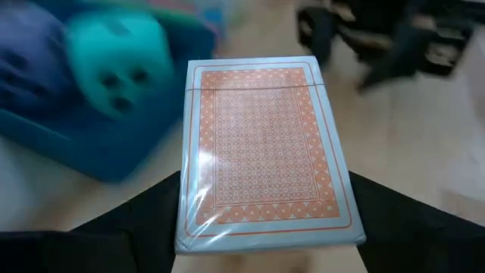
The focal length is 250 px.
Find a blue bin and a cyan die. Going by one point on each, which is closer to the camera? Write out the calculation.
Blue bin: pixel (98, 155), depth ~ 16.9 cm
Cyan die: pixel (114, 61), depth ~ 20.6 cm
Compare the depths: 16.9 < 20.6
Answer: blue bin
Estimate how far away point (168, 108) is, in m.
0.23
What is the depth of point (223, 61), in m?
0.12
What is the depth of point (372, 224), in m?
0.08
